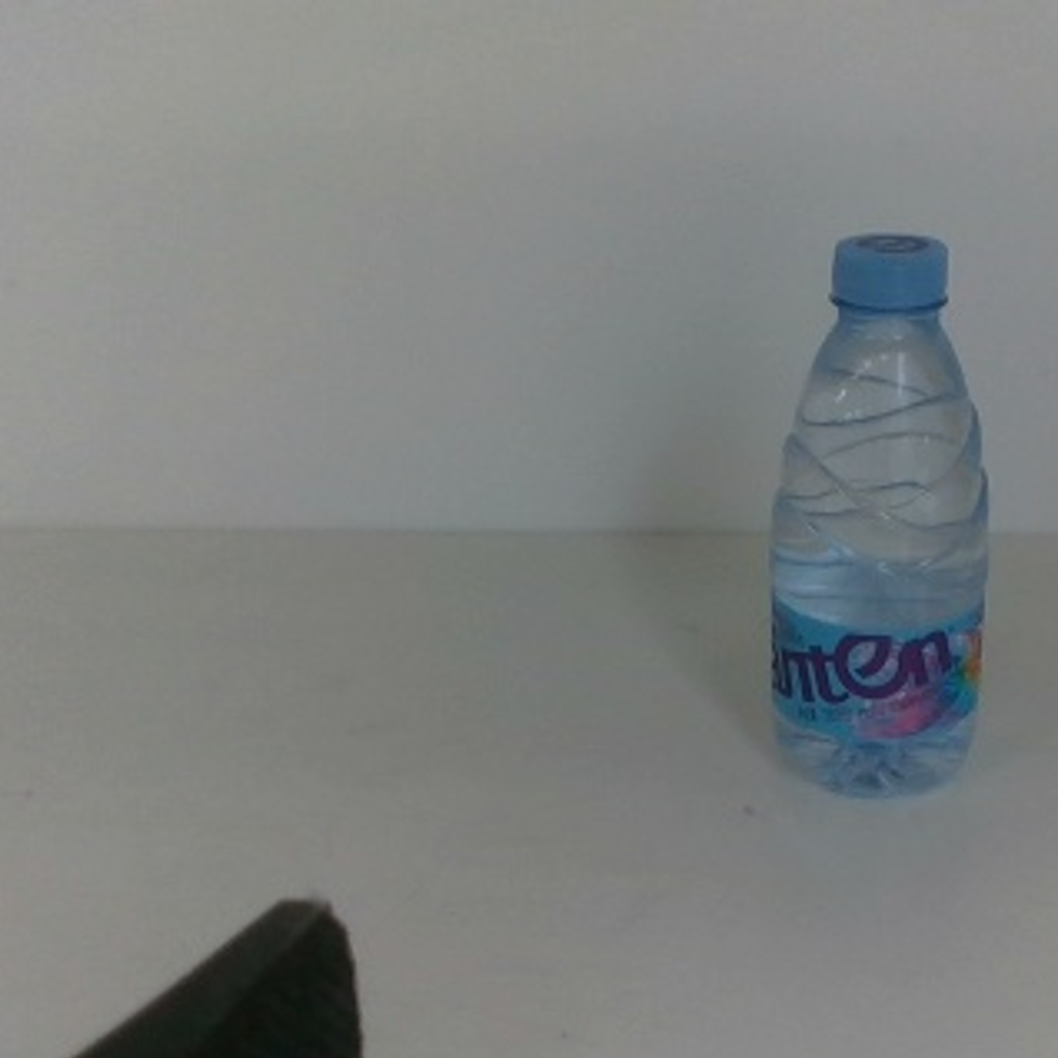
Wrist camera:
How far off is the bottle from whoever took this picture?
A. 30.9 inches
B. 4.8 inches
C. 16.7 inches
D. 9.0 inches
C
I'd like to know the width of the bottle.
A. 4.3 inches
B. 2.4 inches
B
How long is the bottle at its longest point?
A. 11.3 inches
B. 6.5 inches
B
